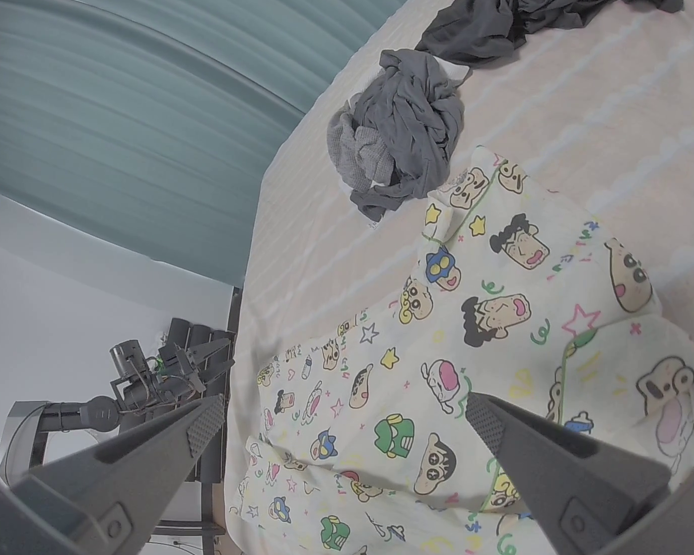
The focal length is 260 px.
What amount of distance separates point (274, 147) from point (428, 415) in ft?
5.220

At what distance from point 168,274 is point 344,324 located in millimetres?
2227

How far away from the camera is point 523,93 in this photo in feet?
0.784

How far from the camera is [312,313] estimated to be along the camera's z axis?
444 mm

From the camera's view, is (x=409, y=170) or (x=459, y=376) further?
(x=409, y=170)

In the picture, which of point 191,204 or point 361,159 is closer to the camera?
point 361,159

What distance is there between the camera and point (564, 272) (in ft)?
0.567

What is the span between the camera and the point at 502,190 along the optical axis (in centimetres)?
23.8

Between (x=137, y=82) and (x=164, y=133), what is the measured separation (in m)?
0.346

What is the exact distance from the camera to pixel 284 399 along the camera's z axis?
41.9 centimetres

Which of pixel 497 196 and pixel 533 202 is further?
pixel 497 196

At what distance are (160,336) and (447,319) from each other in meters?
2.206

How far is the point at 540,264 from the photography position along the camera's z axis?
19.1cm

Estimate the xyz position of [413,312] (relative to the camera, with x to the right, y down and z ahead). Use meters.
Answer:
(0.073, 0.039, 0.282)

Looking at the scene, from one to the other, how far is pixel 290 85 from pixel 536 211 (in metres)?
1.407

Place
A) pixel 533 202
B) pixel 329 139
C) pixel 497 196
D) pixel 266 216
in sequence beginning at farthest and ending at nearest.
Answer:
1. pixel 266 216
2. pixel 329 139
3. pixel 497 196
4. pixel 533 202

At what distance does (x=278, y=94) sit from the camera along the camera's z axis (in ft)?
3.821

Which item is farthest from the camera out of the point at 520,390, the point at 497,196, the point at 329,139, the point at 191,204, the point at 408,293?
the point at 191,204

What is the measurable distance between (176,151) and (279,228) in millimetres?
1201

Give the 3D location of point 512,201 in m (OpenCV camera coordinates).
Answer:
(0.164, -0.074, 0.227)

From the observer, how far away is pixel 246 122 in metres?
1.269

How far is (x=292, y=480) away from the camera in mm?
304

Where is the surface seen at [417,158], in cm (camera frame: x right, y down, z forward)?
(8.8, -14.5, 29.7)
